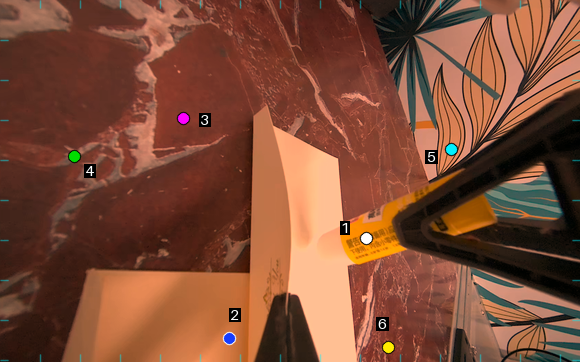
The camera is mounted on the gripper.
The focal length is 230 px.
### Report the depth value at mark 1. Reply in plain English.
Close to 5.2 inches.

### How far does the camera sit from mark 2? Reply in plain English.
Mark 2 sits about 4.9 inches away.

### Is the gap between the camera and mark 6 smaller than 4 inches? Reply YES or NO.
NO

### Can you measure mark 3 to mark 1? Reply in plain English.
Around 4.8 inches, point to point.

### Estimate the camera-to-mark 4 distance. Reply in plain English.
3.7 inches or so.

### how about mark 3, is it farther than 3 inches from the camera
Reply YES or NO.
YES

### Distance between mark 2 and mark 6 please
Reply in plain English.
Close to 7.5 inches.

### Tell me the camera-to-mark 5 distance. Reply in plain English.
The depth is 20.1 inches.

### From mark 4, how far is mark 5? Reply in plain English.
Somewhere around 24.0 inches.

